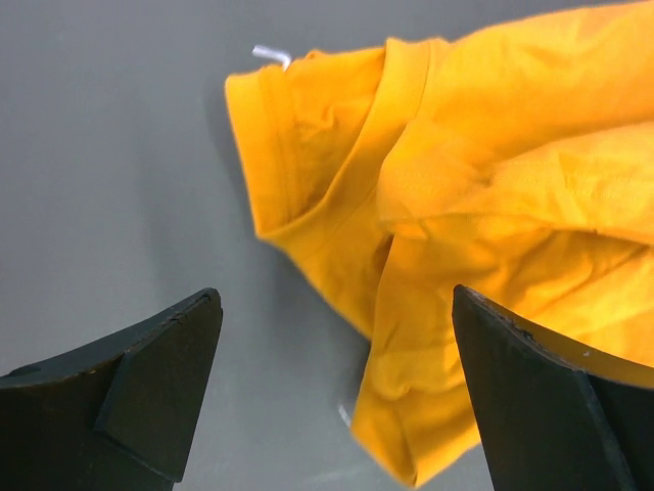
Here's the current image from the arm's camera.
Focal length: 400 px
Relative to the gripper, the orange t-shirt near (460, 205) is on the right.
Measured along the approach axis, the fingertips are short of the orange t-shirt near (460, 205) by 3.6 cm.
